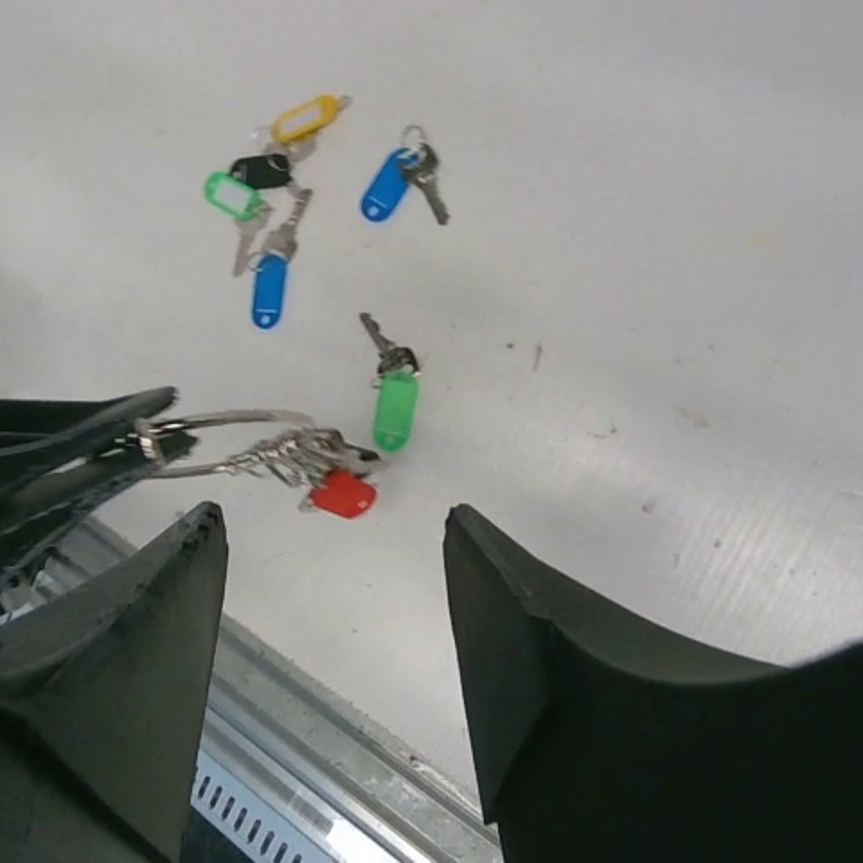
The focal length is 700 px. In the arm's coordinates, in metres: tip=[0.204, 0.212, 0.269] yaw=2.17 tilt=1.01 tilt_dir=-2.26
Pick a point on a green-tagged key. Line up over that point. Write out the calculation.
Green-tagged key: at (398, 369)
Where the gripper would land: (531, 500)
Gap right in the image ~ -0.076 m
Gap up in the image ~ 0.076 m
Image right, in the arm's axes = (cos(yaw), sin(yaw)) = (cos(2.17), sin(2.17)) = (-0.564, 0.826)
Image up, in the arm's axes = (-sin(yaw), cos(yaw)) = (-0.826, -0.564)
Move = gap right * image right + gap up * image up = -0.076 * (-0.564, 0.826) + 0.076 * (-0.826, -0.564) = (-0.020, -0.106) m
Goal = tip + move = (0.204, 0.212) + (-0.020, -0.106) = (0.184, 0.106) m
Length of the move = sqrt((-0.020)**2 + (-0.106)**2) = 0.108 m
Already lined up (within 0.02 m)? 0.108 >= 0.02, so no
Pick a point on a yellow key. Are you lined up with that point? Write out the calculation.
Yellow key: at (313, 115)
Where the gripper would land: (531, 500)
Gap right in the image ~ -0.133 m
Gap up in the image ~ 0.246 m
Image right, in the arm's axes = (cos(yaw), sin(yaw)) = (cos(2.17), sin(2.17)) = (-0.564, 0.826)
Image up, in the arm's axes = (-sin(yaw), cos(yaw)) = (-0.826, -0.564)
Move = gap right * image right + gap up * image up = -0.133 * (-0.564, 0.826) + 0.246 * (-0.826, -0.564) = (-0.128, -0.249) m
Goal = tip + move = (0.204, 0.212) + (-0.128, -0.249) = (0.076, -0.037) m
Length of the move = sqrt((-0.128)**2 + (-0.249)**2) = 0.280 m
Lined up (within 0.02 m)? 0.280 >= 0.02, so no
